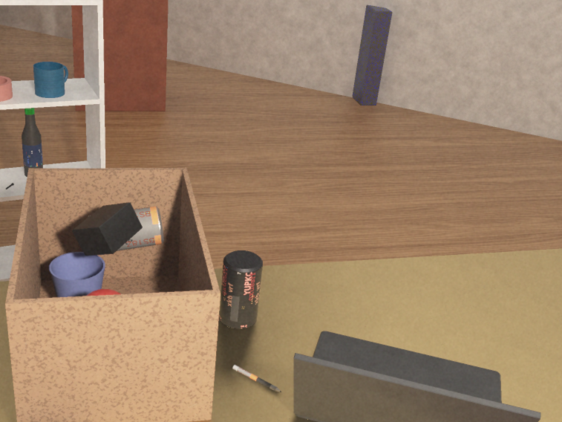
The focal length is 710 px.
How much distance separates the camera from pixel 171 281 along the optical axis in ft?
4.292

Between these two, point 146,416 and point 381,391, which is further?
point 146,416

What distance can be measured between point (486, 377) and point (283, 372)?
12.94 inches

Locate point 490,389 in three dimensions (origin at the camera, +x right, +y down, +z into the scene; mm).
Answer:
(331, 282, 1117)

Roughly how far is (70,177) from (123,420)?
16.69 inches

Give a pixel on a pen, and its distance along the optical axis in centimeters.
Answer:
(255, 378), 109.4 centimeters

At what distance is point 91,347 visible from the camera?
90.9 centimetres

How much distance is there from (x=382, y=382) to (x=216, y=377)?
32.1 cm

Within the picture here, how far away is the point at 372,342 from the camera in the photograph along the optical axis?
1.194 metres

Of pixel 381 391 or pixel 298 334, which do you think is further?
pixel 298 334

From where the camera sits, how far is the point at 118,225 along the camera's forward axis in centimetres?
110.1

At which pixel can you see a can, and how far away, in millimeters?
(240, 289), 1164 millimeters

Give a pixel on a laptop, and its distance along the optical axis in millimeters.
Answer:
(402, 398), 894 millimeters

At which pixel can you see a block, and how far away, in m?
(108, 229), 1.083 m

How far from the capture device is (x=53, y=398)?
93.4 cm

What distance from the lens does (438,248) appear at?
9.302 ft

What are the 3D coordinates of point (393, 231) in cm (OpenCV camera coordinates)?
(46.6, 8.4, 292.4)

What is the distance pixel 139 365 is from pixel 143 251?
1.236 ft

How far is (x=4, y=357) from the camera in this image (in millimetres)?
1087

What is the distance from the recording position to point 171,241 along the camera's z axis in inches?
50.83

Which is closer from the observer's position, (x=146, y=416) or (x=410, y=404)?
(x=410, y=404)
